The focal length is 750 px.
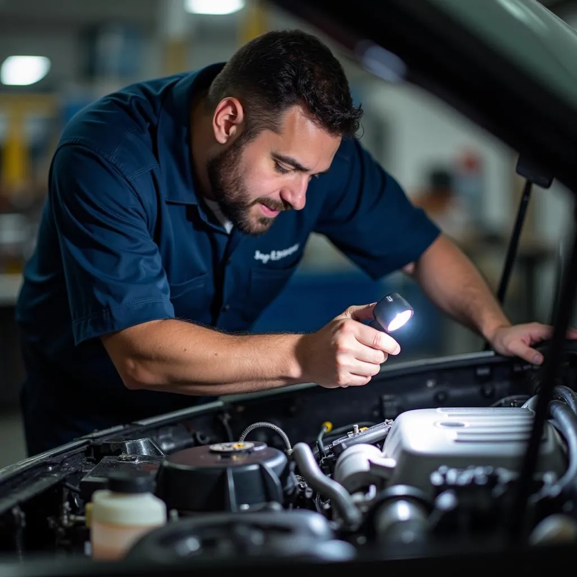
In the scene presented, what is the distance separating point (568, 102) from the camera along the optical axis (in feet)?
2.97

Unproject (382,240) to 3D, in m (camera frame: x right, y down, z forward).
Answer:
(0.27, -0.14, 2.14)

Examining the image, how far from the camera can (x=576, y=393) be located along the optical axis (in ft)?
4.56

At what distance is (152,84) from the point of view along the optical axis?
1916 mm

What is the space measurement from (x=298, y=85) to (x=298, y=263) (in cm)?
66

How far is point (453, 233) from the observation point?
23.3 feet

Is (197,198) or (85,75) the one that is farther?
(85,75)

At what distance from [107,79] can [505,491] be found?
25.7 ft

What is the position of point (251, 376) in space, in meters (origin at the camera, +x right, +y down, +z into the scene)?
(-0.07, 0.17, 1.44)

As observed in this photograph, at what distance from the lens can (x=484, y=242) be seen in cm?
711

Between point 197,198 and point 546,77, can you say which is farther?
point 197,198

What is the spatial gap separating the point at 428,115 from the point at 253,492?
9.65 metres

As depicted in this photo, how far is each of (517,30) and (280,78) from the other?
70 cm

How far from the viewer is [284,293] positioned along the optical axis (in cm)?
631

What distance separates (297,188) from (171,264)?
359mm

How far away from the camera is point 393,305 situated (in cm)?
131

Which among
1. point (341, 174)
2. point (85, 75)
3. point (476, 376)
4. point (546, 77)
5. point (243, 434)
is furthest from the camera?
point (85, 75)

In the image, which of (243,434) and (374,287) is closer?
(243,434)

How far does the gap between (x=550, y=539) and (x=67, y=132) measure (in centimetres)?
133

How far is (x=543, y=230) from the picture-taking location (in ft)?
30.0

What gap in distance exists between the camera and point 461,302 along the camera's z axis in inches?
79.7

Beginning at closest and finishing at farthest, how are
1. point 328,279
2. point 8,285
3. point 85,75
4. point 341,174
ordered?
point 341,174, point 8,285, point 328,279, point 85,75

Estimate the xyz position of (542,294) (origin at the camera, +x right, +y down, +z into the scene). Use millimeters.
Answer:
(2671, 68, 7902)
